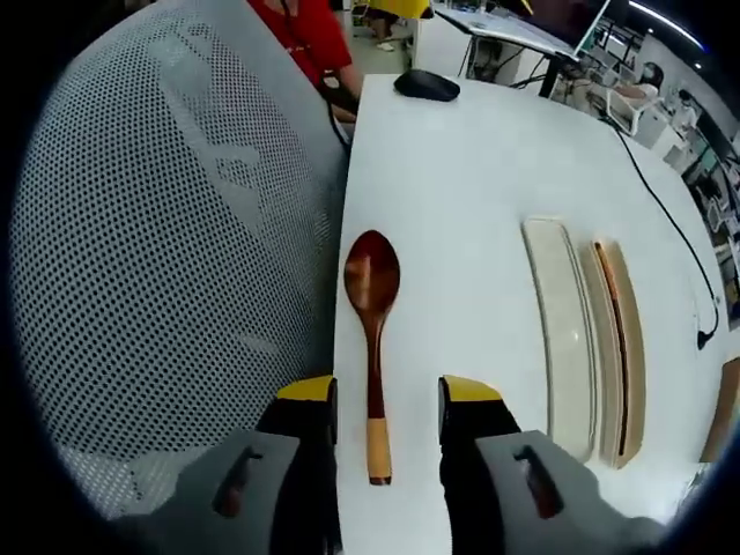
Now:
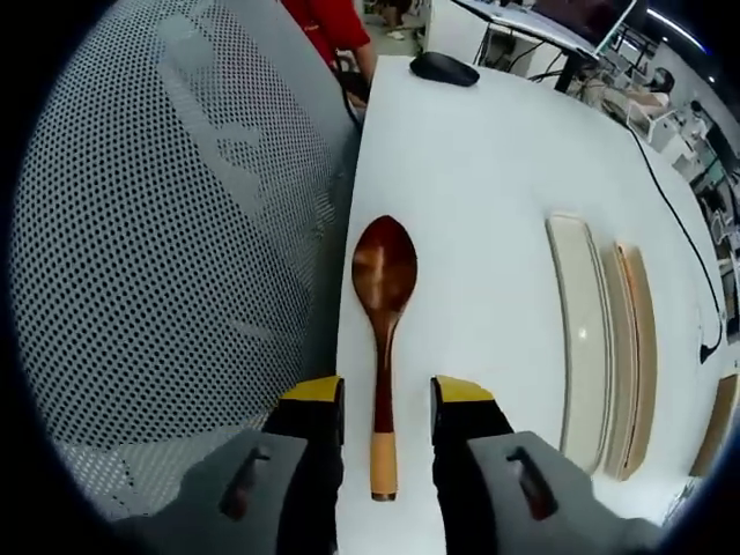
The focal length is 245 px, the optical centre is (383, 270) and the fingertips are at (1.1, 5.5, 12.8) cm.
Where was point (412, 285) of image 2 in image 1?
[395, 289]
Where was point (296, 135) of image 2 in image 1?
[289, 154]
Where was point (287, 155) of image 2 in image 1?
[282, 174]
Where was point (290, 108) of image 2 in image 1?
[283, 127]
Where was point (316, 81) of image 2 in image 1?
[304, 102]
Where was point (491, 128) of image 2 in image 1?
[471, 141]
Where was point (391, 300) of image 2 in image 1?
[378, 302]
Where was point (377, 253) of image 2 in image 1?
[365, 263]
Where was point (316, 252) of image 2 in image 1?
[314, 264]
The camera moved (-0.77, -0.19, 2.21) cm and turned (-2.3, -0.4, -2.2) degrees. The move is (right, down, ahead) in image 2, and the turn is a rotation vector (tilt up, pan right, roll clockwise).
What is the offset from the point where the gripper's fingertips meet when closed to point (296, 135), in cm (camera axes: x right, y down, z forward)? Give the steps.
In image 1: (289, 154)
Lens distortion: too large to triangulate
Estimated depth ≈ 14.5 cm
Right of the camera ≈ -6.1 cm
Down from the camera ≈ -9.4 cm
Offset = (right, down, depth) − fingertips = (-6.1, -9.4, 14.5) − (1.1, 5.5, 12.8) = (-7.2, -14.9, 1.7) cm
Would the fingertips close on that exact spot? no
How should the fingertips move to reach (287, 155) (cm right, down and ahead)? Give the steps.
In image 1: (282, 174)
Lens distortion: too large to triangulate
Estimated depth ≈ 14.0 cm
Right of the camera ≈ -6.3 cm
Down from the camera ≈ -7.6 cm
Offset = (right, down, depth) − fingertips = (-6.3, -7.6, 14.0) − (1.1, 5.5, 12.8) = (-7.4, -13.1, 1.2) cm
Would the fingertips close on that exact spot? no
